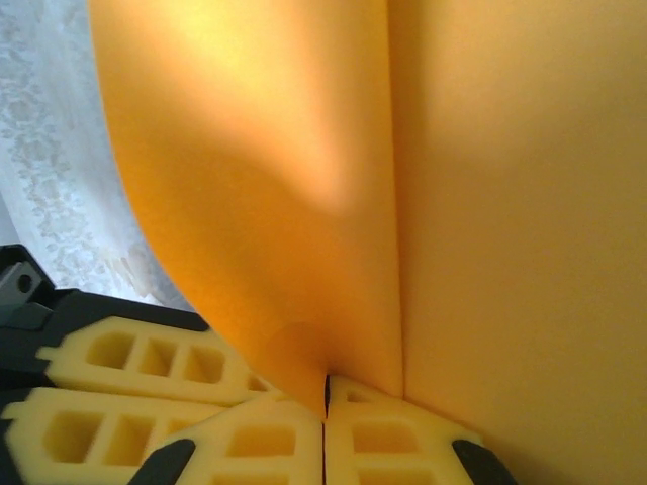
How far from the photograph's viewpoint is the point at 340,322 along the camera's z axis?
0.243 feet

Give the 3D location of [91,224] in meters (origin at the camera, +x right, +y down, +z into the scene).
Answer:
(-0.130, -0.012, 0.221)

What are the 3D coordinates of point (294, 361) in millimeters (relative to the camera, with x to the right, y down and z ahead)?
(-6, 22, 76)

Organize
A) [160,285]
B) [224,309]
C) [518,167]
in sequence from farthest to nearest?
[160,285]
[224,309]
[518,167]

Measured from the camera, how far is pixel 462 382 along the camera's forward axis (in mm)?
65

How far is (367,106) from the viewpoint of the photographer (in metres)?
0.057

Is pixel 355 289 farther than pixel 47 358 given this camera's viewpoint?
No

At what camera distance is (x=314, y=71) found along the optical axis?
2.18 inches

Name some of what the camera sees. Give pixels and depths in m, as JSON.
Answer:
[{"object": "paper", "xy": [485, 202], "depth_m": 0.052}]

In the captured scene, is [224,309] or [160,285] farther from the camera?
[160,285]

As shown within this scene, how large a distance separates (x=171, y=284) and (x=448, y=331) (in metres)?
0.123

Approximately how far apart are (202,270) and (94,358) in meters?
0.054

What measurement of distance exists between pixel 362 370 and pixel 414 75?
0.054 meters

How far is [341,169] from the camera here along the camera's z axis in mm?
61

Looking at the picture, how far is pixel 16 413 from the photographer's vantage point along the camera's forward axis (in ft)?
0.274

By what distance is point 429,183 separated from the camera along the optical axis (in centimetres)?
5.7

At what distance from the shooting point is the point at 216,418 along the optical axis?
0.232ft

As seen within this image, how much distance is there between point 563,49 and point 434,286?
0.035 m
